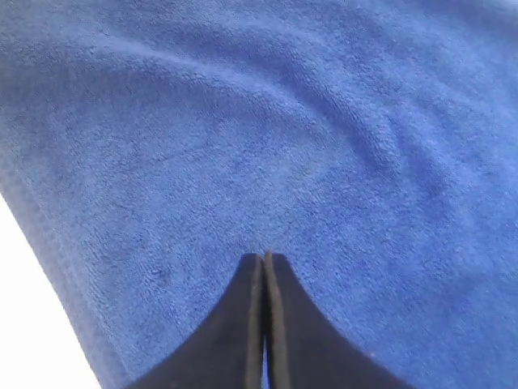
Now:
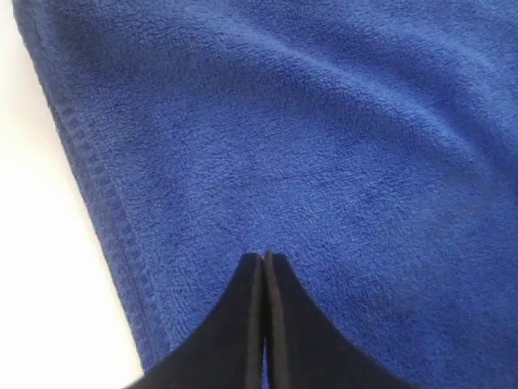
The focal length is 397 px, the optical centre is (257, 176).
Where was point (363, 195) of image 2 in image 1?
[231, 163]
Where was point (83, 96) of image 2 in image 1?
out of view
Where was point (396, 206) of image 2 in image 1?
[259, 167]
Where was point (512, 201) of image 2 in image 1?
[351, 149]
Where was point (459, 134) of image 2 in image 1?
[301, 103]
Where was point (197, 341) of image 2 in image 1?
on the gripper
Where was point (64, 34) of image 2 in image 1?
out of view
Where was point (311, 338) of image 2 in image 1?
on the gripper
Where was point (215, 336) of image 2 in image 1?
on the gripper
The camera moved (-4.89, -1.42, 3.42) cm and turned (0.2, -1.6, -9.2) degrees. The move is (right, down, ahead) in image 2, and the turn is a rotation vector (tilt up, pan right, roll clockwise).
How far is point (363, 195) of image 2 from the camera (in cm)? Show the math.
Match in image 1: (231, 163)
Lens distortion: small
Corrected for the turn = (231, 163) rotated by (-0.2, 1.6, 9.2) degrees = (244, 161)
Shift in x = 244 - 363 = -119 px
Pixels from centre = 244 - 257 = -13 px
Depth = (focal length * move right - pixels from centre * move ahead) / shift = (397 * (-4.89) - (-13) * 3.42) / (-119) = (-1941.33 - (-44.46)) / (-119) = -1896.87 / (-119) = 15.9 cm
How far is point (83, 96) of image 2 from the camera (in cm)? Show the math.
Match in image 1: out of view, so can't triangulate
Depth ≈ 14.9 cm
